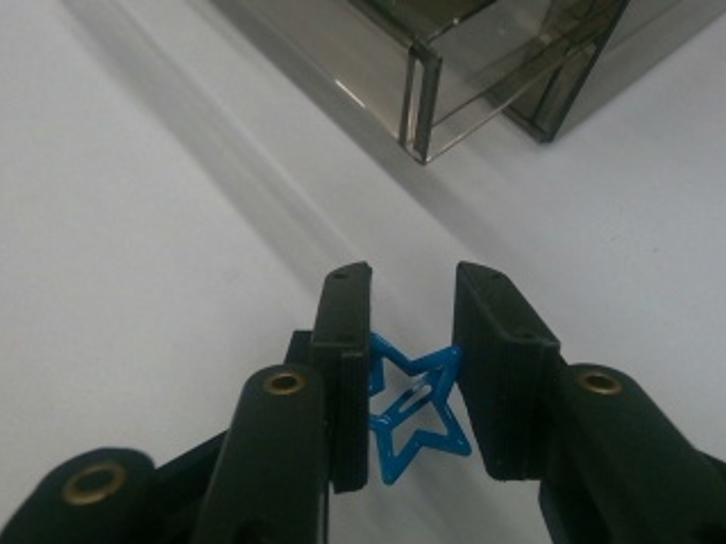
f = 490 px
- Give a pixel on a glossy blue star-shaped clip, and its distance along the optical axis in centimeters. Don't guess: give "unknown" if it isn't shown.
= (407, 409), 9.5 centimetres
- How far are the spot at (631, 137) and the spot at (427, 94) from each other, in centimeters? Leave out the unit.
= 10.6
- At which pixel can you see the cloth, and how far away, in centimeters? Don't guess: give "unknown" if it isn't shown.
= unknown
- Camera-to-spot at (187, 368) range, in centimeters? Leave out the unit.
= 12.2
